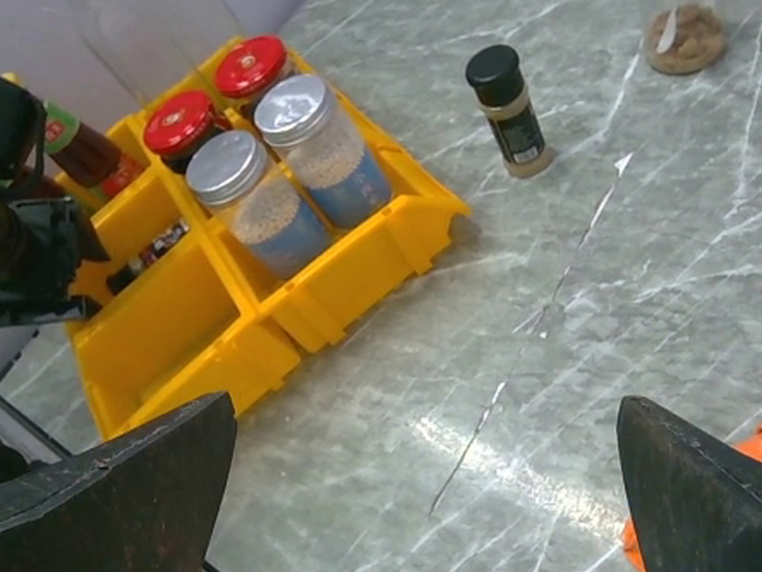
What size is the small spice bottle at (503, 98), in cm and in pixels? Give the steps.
Physical size ≈ 10.8 cm
Edges: (485, 48), (531, 174)
Size in the image = √((531 − 485)² + (174 − 48)²) = 134 px
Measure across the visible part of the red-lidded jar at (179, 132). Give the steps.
Physical size ≈ 5.9 cm
Edges: (158, 153), (211, 102)
Size in the image = √((211 − 158)² + (153 − 102)²) = 74 px
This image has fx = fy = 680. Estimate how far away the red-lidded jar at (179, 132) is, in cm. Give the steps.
Distance from the camera = focal length × physical size ÷ size in the image = 680 × 5.9 ÷ 74 = 54.2 cm
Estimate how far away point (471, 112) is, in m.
0.630
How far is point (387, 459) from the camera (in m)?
0.478
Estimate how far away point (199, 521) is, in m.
0.130
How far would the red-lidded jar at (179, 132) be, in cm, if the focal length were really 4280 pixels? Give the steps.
Distance from the camera = focal length × physical size ÷ size in the image = 4280 × 5.9 ÷ 74 = 341.2 cm
